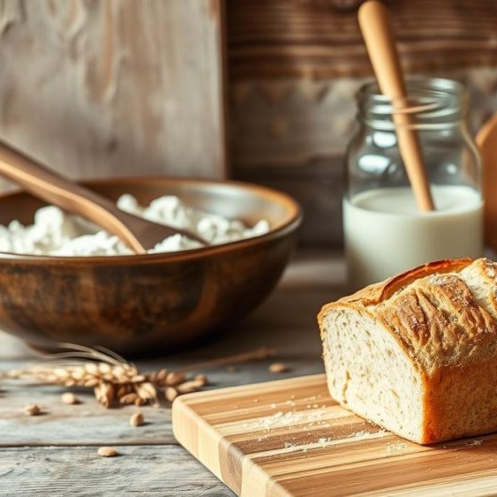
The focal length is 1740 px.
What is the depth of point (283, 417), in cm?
104.9
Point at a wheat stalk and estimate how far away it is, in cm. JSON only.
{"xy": [107, 376], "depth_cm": 112.5}
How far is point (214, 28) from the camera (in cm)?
135.2
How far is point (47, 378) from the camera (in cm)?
113.5
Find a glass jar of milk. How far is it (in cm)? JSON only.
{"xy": [392, 194], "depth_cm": 127.8}
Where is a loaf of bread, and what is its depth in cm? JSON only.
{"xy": [475, 348], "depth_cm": 100.3}
